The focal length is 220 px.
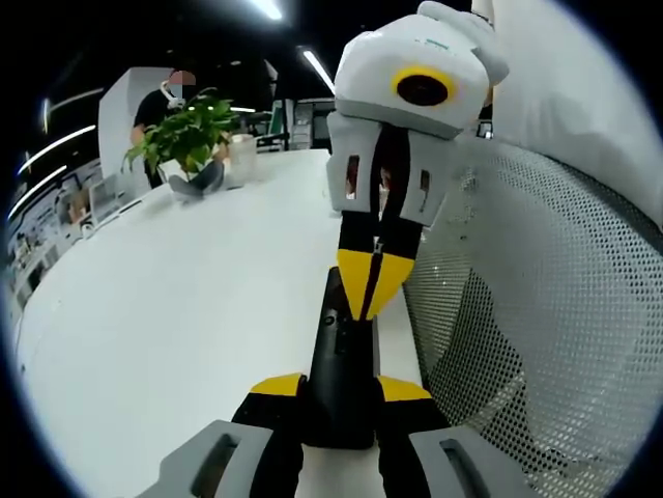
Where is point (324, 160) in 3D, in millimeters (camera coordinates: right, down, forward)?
(-82, -478, 888)

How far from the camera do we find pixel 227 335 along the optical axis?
6.12 inches

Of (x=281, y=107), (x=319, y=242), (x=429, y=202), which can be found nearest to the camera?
(x=429, y=202)

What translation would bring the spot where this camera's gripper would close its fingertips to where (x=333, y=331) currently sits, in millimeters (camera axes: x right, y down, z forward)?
(-5, -6, 27)

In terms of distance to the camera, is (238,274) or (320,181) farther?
(320,181)

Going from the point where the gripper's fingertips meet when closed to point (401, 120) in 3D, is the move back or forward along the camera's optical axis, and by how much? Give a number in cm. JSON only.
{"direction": "back", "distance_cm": 1.9}

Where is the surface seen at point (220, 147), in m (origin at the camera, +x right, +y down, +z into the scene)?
(-0.366, -0.357, 0.503)

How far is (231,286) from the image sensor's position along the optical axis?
205 millimetres

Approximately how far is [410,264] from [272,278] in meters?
0.14

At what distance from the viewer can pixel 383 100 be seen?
0.09 meters

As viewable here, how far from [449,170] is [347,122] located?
0.07m

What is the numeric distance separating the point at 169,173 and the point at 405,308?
0.71m

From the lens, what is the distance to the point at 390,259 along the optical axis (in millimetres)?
143

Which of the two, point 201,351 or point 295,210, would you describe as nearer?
point 201,351

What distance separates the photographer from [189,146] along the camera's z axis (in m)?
0.42

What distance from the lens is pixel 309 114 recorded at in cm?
492.0

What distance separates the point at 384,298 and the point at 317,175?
0.55m

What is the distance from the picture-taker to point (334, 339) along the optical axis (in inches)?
5.76

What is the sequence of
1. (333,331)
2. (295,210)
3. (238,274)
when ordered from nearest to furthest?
(333,331) < (238,274) < (295,210)

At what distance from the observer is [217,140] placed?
1.563ft

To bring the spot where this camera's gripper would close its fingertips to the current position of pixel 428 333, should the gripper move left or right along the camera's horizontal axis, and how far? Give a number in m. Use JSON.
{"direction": "right", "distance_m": 0.074}

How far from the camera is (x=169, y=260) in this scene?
24.1 centimetres

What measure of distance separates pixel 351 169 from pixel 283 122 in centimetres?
180.8

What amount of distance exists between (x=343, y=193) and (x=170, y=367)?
0.19 metres

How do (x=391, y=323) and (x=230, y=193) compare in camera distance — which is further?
(x=230, y=193)

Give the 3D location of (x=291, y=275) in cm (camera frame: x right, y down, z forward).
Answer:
(-5.3, 0.7, 22.2)

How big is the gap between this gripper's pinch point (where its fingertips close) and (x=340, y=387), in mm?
22
